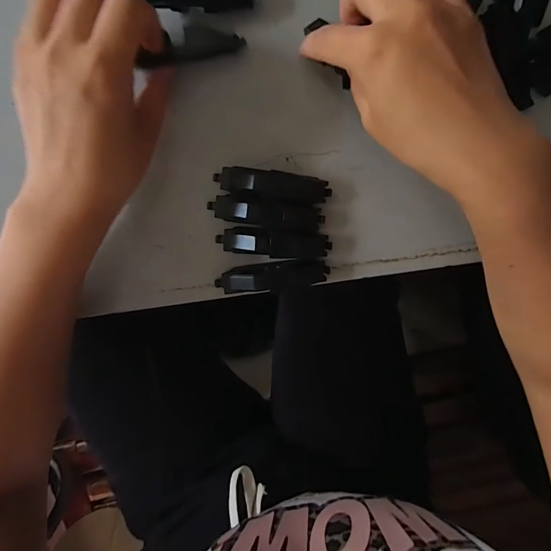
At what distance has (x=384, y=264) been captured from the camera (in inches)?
10.80

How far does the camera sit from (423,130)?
6.81 inches

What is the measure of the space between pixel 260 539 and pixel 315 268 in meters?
0.185

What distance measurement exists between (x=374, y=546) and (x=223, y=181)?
0.818ft

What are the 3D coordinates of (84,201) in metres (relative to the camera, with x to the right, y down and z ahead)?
(-0.103, -0.041, 0.189)

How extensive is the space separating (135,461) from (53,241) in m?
0.334

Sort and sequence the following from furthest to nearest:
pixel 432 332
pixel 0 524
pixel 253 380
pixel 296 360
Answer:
pixel 432 332 → pixel 253 380 → pixel 296 360 → pixel 0 524

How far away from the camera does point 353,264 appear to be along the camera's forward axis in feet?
0.891

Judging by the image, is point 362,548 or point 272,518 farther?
point 272,518

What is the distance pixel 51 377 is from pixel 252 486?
0.234 metres

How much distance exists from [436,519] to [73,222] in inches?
11.89

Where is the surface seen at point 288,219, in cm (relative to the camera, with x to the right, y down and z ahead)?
(0.9, -4.2, 25.3)

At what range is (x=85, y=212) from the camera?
19.2 cm

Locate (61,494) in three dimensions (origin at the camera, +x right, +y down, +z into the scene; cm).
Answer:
(-27.6, 27.9, 48.8)

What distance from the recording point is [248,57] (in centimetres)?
22.8

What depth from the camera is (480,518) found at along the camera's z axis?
63.4cm

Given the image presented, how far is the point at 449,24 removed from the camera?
6.52 inches

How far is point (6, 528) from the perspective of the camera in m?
0.218

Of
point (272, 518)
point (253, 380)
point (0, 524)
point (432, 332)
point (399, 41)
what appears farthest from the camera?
point (432, 332)

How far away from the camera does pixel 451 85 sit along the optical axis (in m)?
0.162

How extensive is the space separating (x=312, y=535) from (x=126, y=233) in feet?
0.807

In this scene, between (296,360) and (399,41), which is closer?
(399,41)
